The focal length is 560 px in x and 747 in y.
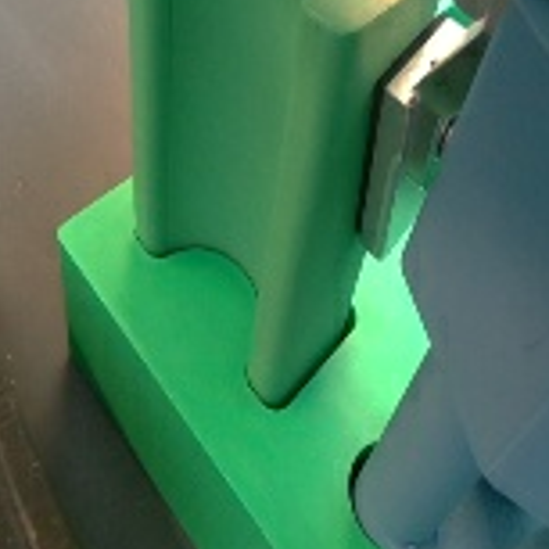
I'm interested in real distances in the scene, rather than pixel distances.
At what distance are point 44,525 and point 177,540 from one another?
0.078m

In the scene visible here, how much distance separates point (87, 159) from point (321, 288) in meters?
0.143

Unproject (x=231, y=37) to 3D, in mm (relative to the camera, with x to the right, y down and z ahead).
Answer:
(-11, -46, 141)

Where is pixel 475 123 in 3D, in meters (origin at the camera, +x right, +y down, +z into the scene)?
(0.028, -0.016, 0.079)

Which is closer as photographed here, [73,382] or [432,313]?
[432,313]

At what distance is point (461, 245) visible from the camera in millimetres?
81

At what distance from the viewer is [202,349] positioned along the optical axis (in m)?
0.155

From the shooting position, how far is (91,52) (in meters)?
0.278

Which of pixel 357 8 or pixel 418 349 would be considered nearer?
pixel 357 8

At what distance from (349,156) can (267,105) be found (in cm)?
3.2

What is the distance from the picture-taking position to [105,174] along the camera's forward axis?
242 mm

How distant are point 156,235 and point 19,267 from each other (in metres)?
0.078

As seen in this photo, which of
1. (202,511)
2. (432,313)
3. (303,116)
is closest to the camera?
(432,313)

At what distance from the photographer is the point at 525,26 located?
6.8cm

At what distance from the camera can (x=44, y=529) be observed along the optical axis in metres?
0.106

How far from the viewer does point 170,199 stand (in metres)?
0.166

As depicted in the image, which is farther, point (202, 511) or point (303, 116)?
point (202, 511)

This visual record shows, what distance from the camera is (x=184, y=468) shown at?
6.24 inches

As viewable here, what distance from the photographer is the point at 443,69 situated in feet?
0.369

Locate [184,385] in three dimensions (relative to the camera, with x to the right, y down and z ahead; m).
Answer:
(-0.024, 0.022, 0.149)

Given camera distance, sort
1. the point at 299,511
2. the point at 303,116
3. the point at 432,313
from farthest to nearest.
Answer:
1. the point at 299,511
2. the point at 303,116
3. the point at 432,313

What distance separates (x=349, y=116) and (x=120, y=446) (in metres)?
0.120

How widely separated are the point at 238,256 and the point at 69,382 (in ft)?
0.238
